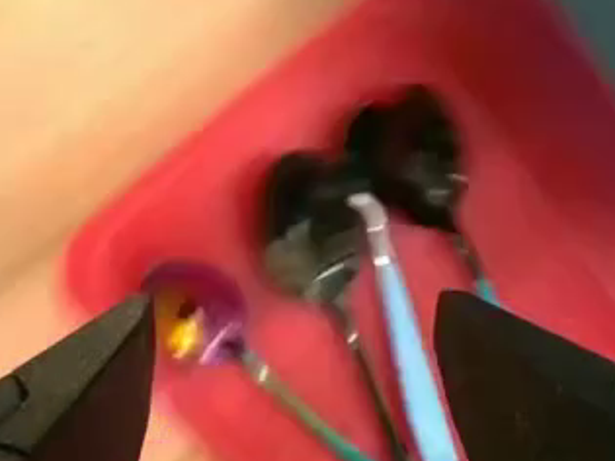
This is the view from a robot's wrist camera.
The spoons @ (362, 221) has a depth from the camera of 245 mm.
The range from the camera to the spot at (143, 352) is 92 mm.
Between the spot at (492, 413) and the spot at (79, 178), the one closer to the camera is the spot at (492, 413).
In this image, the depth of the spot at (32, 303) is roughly 235 mm.
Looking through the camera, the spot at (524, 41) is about 263 mm away.
